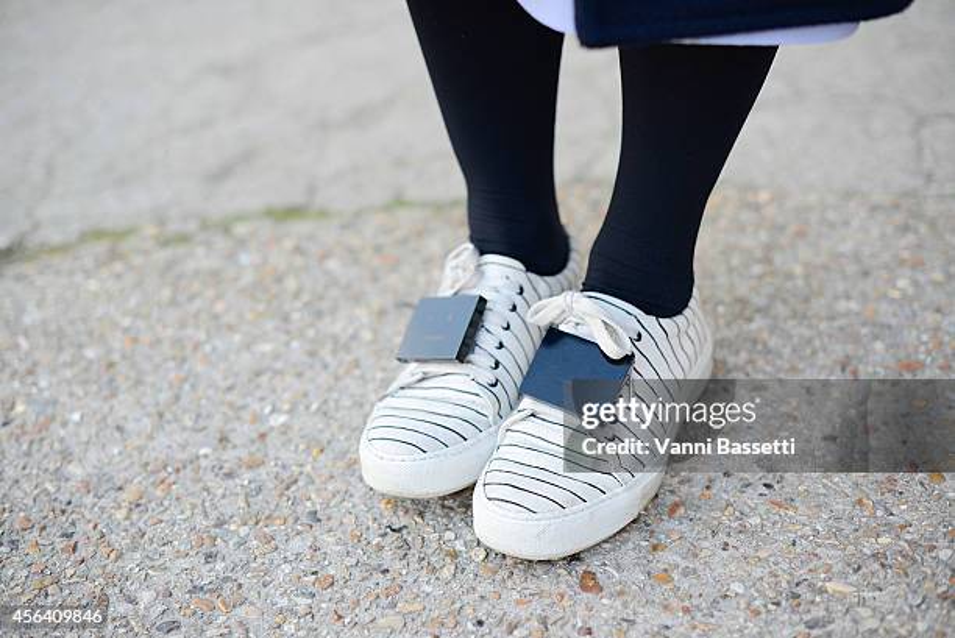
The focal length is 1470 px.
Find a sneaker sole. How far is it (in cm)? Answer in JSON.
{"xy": [579, 518], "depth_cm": 101.8}
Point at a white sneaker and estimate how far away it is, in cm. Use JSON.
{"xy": [537, 435], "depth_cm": 103.9}
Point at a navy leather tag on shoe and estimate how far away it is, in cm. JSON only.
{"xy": [573, 373], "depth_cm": 104.4}
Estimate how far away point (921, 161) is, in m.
1.46
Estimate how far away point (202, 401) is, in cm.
124.7
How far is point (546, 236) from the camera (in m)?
1.16
